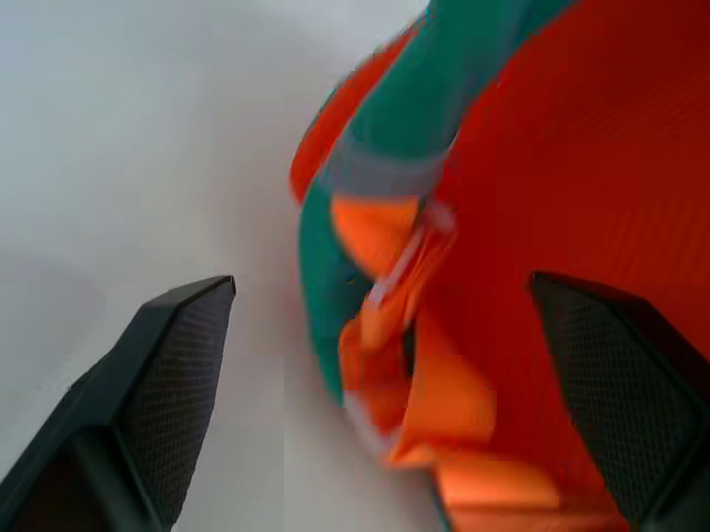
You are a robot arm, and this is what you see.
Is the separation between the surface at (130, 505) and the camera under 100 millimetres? yes
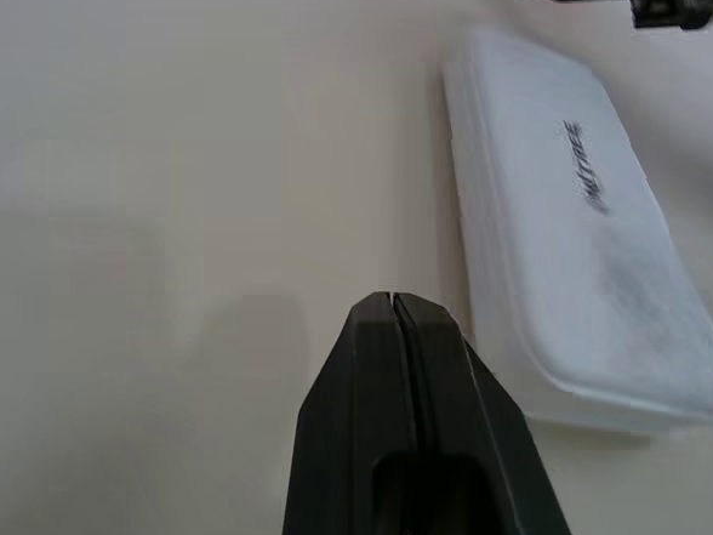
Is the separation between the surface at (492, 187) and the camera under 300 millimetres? yes
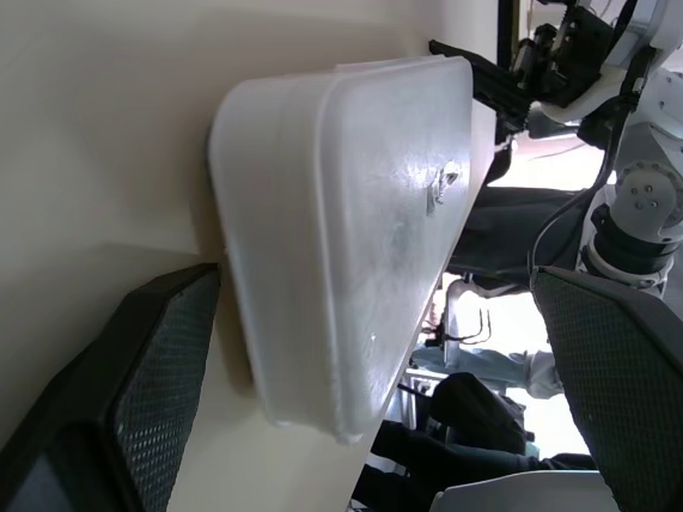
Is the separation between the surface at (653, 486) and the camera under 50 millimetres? no
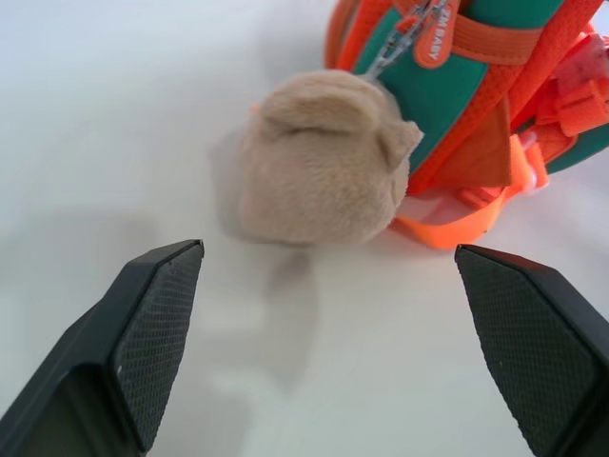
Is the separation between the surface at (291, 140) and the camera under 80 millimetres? no
